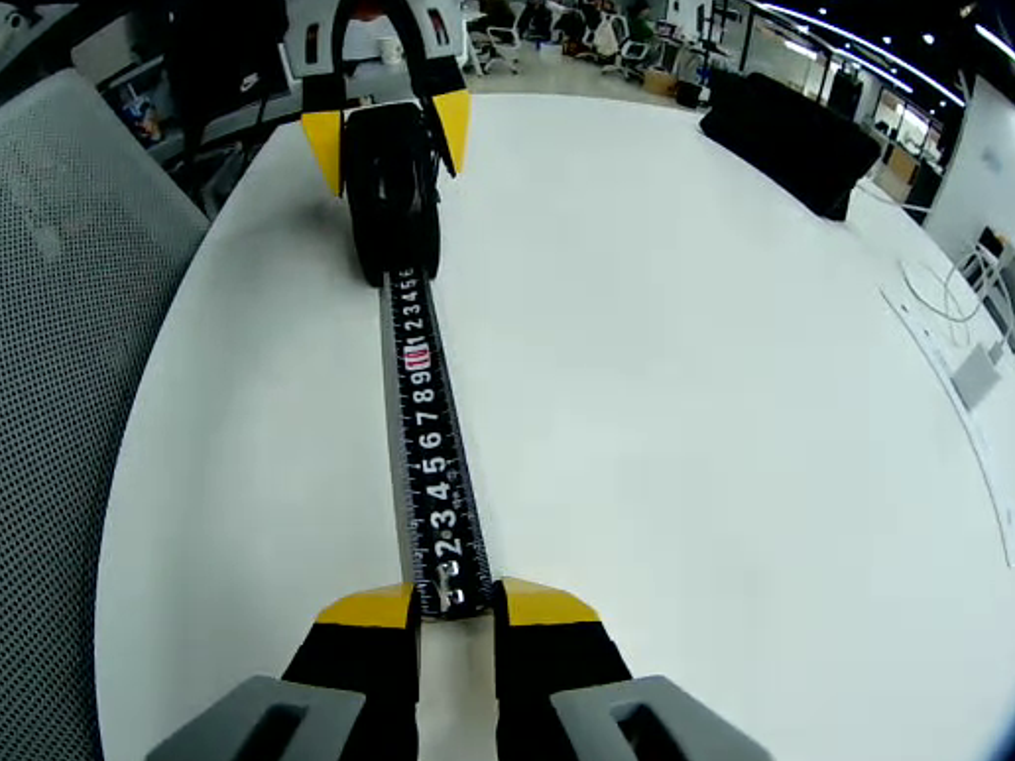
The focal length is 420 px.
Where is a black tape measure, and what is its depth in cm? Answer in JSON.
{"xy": [439, 510], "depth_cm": 13.4}
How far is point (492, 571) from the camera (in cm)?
12.8
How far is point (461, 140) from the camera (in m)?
0.19
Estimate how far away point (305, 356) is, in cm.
18.9
